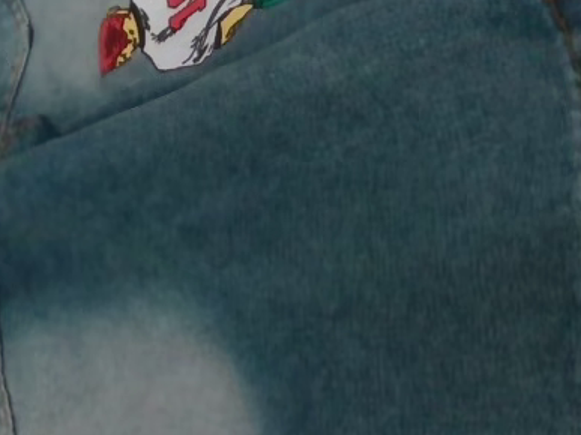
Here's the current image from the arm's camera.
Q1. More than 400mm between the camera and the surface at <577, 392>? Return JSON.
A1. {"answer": false}

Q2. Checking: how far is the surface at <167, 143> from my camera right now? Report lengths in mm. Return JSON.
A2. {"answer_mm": 289}

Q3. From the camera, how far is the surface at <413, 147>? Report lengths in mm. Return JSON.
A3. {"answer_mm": 249}

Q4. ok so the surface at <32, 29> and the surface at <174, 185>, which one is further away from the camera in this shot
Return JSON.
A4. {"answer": "surface at <32, 29>"}

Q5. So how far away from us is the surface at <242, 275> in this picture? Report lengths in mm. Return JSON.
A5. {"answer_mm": 285}

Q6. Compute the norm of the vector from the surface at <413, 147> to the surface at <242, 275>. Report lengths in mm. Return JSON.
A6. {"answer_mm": 71}

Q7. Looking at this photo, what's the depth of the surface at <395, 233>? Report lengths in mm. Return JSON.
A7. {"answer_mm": 251}

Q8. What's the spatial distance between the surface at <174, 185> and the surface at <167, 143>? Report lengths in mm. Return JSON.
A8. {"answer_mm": 15}

